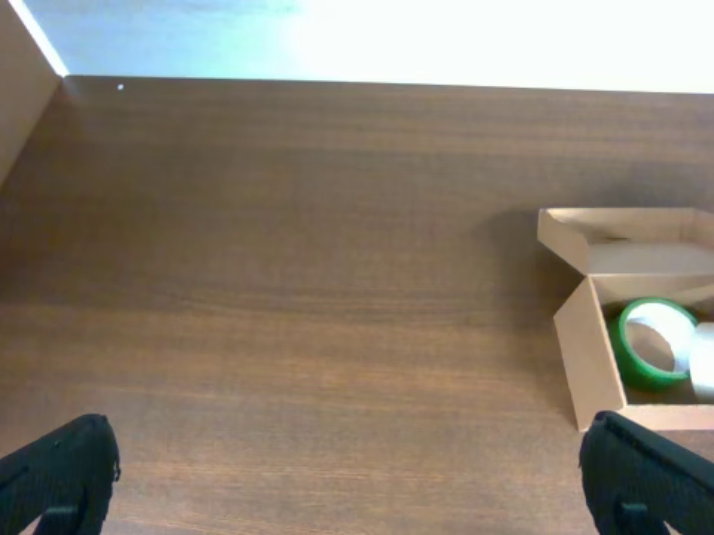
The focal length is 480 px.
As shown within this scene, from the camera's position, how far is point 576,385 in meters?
0.51

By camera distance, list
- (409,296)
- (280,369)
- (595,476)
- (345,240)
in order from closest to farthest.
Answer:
(595,476) < (280,369) < (409,296) < (345,240)

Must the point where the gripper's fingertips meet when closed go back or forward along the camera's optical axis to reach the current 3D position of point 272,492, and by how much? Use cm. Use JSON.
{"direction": "forward", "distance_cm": 38.3}

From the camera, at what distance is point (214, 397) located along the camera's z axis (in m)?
0.53

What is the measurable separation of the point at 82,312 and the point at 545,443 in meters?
0.55

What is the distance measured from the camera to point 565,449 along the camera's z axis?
0.49 metres

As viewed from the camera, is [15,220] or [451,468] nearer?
[451,468]

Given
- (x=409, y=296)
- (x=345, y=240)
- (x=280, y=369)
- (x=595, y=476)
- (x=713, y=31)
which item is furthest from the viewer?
(x=713, y=31)

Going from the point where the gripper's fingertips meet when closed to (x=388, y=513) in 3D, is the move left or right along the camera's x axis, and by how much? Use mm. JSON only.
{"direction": "right", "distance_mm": 32}

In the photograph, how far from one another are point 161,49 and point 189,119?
125mm

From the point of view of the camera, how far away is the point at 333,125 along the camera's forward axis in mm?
735

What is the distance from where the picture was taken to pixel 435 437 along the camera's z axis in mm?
502

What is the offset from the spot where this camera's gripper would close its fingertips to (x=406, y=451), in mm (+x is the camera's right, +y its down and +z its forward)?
(52, 155, 401)

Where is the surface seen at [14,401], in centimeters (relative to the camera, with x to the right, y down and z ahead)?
(-37.7, 14.8, 52.8)

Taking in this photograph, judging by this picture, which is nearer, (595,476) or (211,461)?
(595,476)

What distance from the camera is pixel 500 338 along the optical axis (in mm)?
556

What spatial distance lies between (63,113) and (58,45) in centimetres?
11.1

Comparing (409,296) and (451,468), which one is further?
(409,296)

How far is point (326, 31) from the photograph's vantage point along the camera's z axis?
28.12 inches

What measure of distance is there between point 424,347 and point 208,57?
570 mm

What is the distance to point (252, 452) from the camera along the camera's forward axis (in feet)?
1.63

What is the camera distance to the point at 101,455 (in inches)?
3.57

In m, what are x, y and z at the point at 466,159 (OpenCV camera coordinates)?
(0.158, -0.155, 0.695)

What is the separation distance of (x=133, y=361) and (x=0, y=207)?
1.079 ft

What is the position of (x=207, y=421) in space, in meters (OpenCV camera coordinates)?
(-0.159, 0.164, 0.514)

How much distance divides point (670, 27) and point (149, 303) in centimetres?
79.5

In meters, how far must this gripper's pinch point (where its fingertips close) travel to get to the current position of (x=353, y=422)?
0.44
